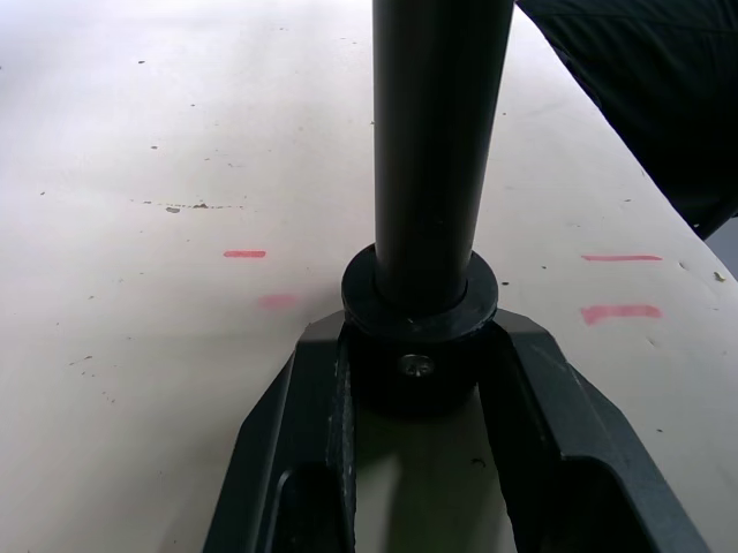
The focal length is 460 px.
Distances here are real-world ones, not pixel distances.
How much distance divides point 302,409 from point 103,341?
6.9 centimetres

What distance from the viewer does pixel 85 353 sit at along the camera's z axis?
105mm

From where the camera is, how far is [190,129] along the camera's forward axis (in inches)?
6.85

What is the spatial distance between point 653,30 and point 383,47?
25.36 inches

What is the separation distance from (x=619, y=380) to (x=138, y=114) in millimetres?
192

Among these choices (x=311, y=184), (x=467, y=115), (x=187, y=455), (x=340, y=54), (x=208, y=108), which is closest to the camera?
(x=467, y=115)

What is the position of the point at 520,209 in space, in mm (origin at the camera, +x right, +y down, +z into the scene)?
(49, -22, 146)

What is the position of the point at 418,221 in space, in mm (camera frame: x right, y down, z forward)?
(7, -8, 67)

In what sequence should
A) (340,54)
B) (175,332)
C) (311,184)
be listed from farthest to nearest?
(340,54) > (311,184) > (175,332)

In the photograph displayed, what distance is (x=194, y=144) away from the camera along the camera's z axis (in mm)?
166

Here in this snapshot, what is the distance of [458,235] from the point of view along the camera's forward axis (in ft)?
0.228

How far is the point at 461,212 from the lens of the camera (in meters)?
0.067

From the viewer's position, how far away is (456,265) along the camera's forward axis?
7.3 centimetres

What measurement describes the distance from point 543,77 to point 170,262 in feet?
0.629

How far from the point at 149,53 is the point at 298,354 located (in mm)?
215

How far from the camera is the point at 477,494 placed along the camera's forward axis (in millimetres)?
84

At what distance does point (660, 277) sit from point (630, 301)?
0.050ft

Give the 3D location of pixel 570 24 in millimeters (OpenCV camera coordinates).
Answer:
(249, -315, 554)

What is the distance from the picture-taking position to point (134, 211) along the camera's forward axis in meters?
0.140

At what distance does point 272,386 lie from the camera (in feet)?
0.235

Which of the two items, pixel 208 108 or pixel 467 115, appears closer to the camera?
pixel 467 115

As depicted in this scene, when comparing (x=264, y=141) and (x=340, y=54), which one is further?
(x=340, y=54)
